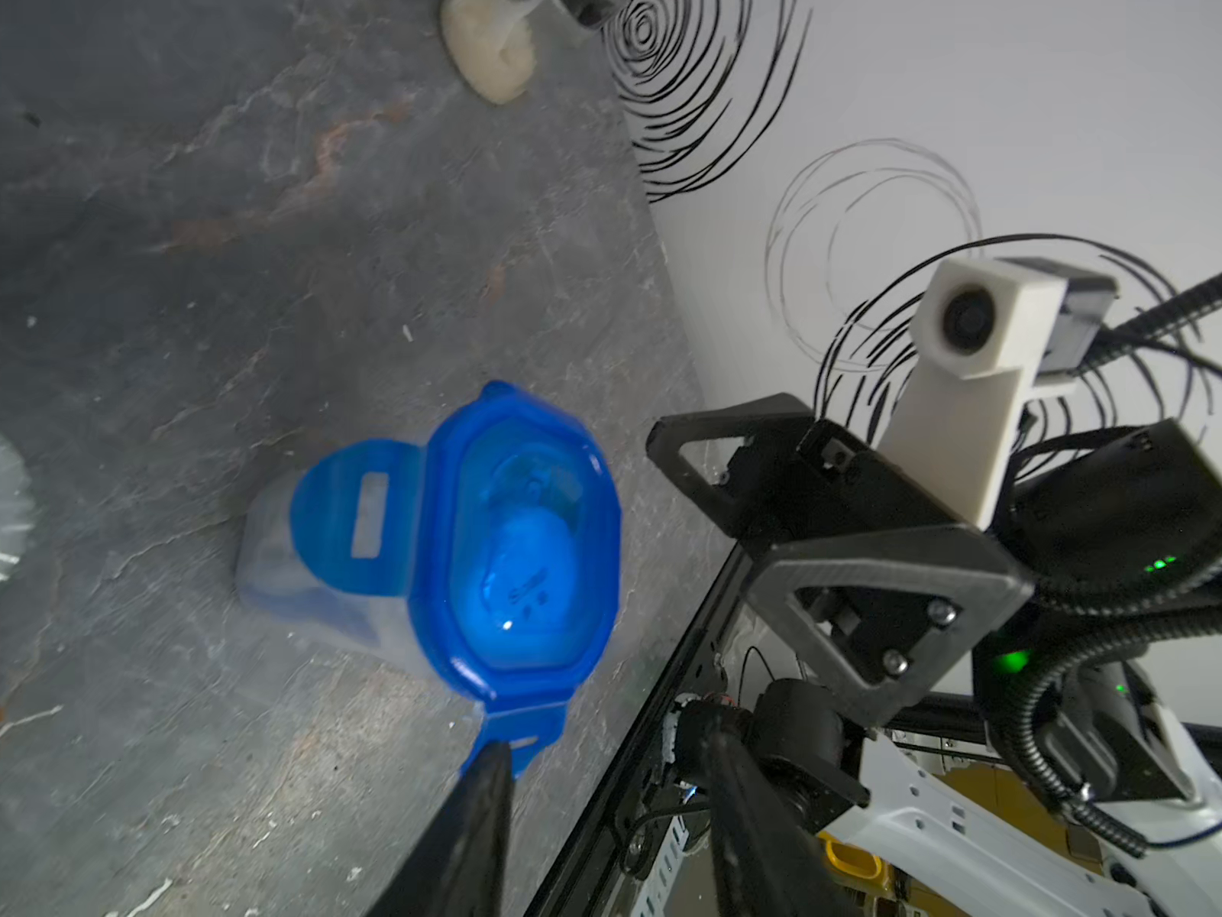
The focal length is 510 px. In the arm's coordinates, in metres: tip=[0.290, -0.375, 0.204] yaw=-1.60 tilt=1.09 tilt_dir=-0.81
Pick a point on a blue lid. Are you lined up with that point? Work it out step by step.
Blue lid: at (513, 603)
Going straight down, the gripper lands at: (224, 663)
Gap right in the image ≈ 0.016 m
Gap up in the image ≈ 0.024 m
Image right, in the arm's axes = (cos(yaw), sin(yaw)) = (cos(-1.60), sin(-1.60)) = (-0.029, -1.000)
Image up, in the arm's axes = (-sin(yaw), cos(yaw)) = (1.000, -0.029)
Move = gap right × image right + gap up × image up = 0.016 × (-0.029, -1.000) + 0.024 × (1.000, -0.029) = (0.024, -0.017) m
Goal = tip + move = (0.290, -0.375) + (0.024, -0.017) = (0.314, -0.392) m
Distance to move = √(0.024² + (-0.017)²) = 0.029 m
Lined up (within 0.02 m)? 0.029 ≥ 0.02, so no
